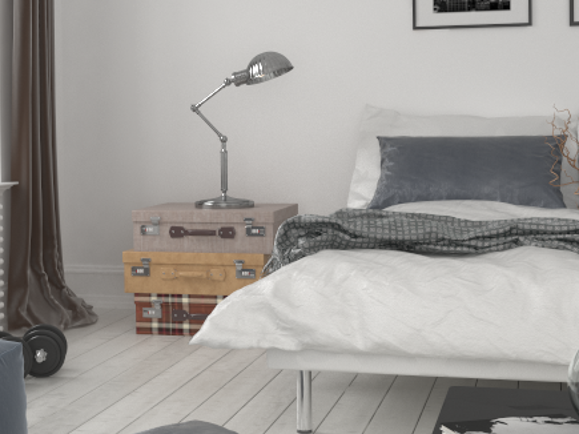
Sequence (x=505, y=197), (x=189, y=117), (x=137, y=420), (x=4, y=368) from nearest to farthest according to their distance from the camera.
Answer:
(x=4, y=368)
(x=137, y=420)
(x=505, y=197)
(x=189, y=117)

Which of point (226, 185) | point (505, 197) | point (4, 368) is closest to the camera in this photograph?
point (4, 368)

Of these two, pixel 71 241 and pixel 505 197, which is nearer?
pixel 505 197

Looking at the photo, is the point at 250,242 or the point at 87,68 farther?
the point at 87,68

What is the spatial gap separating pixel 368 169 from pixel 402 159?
0.87 feet

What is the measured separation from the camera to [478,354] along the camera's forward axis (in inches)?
130

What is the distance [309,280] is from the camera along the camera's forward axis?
3.47 m

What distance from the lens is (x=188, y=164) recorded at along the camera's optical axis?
5.89 m

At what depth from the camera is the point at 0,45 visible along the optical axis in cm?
529

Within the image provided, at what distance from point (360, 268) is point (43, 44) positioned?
2590 mm

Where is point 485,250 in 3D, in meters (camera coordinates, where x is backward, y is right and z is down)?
(-3.74, 0.61, 0.10)

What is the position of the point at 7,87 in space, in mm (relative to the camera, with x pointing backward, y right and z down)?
(-5370, -1305, -599)

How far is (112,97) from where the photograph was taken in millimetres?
5945

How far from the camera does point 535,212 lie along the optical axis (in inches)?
187

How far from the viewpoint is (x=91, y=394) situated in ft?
13.4

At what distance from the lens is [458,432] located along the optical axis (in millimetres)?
2231

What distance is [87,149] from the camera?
600cm

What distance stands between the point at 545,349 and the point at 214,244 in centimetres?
216

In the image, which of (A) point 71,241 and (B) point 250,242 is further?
(A) point 71,241

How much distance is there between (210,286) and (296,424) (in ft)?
5.07

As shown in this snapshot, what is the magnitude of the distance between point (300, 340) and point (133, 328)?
2.14m

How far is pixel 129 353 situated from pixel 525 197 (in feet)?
5.68

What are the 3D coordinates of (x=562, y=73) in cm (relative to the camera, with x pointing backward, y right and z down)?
(-548, 125, -66)
